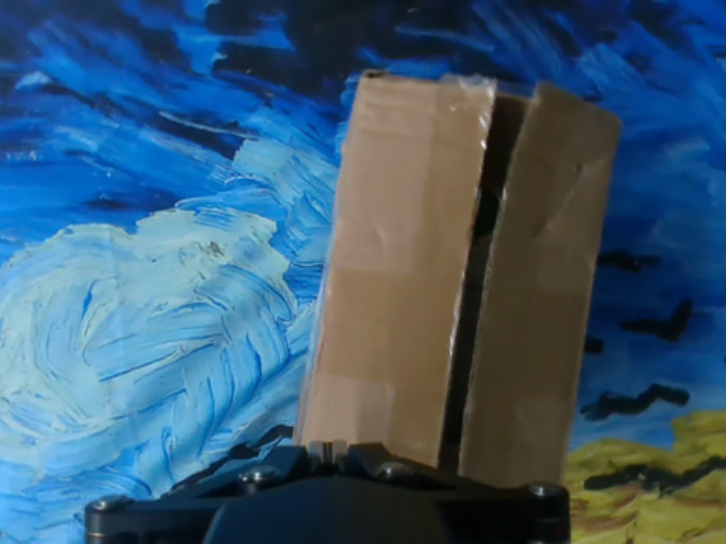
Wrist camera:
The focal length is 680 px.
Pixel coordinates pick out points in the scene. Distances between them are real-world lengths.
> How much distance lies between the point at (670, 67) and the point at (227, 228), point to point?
30.0 cm
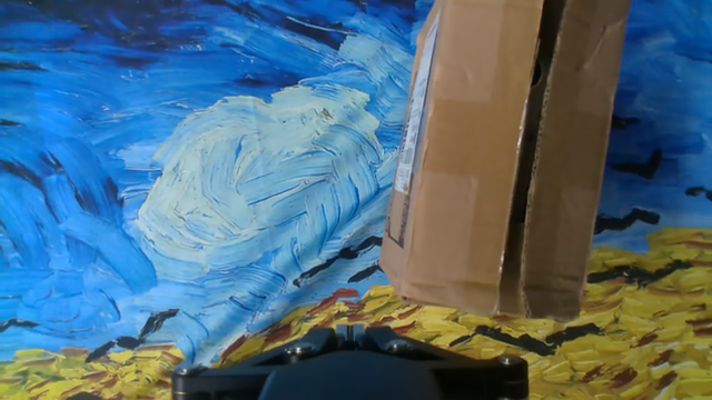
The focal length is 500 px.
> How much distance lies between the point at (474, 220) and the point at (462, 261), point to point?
2.6 cm
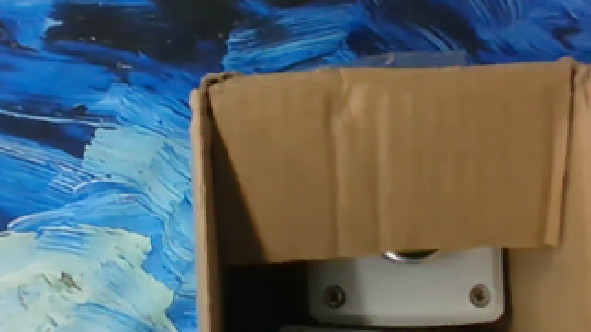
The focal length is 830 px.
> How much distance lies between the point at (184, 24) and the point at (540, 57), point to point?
16.2 cm
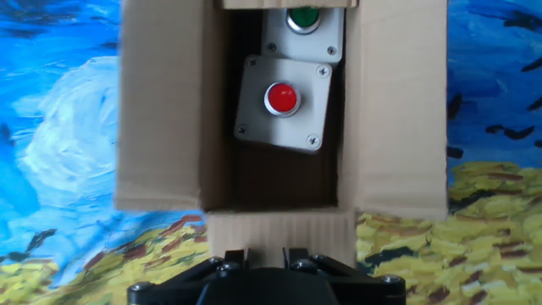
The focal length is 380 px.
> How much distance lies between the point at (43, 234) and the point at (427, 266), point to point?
40.3 cm
